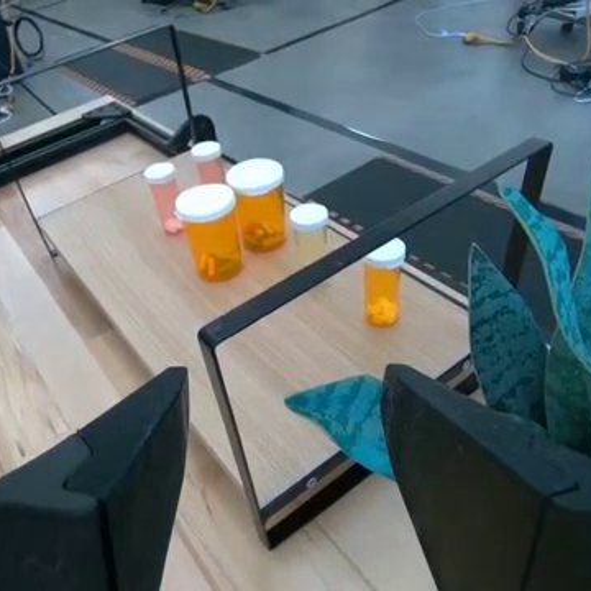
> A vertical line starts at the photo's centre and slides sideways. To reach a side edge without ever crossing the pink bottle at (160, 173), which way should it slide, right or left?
Right
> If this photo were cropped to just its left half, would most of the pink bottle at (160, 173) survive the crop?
Yes
